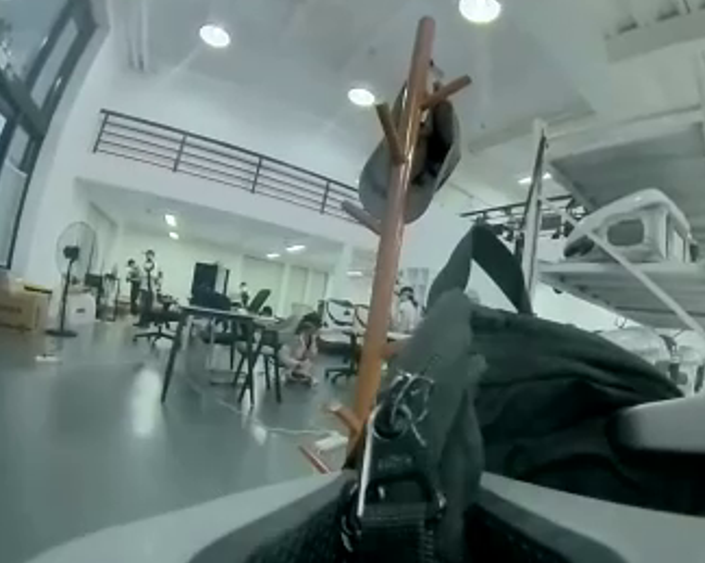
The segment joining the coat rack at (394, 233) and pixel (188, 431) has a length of 2.07 metres.
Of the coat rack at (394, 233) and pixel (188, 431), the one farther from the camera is pixel (188, 431).
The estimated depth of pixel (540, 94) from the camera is 4.72 metres.
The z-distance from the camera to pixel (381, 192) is 0.49 metres.
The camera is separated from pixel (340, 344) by 5.47 metres.
